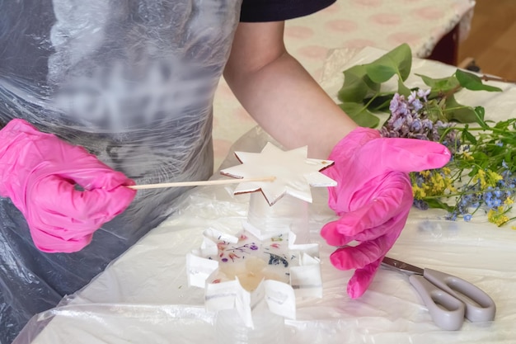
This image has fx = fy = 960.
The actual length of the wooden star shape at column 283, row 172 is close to 10.1 cm.
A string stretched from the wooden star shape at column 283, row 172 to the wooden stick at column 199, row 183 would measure 7.5 cm.
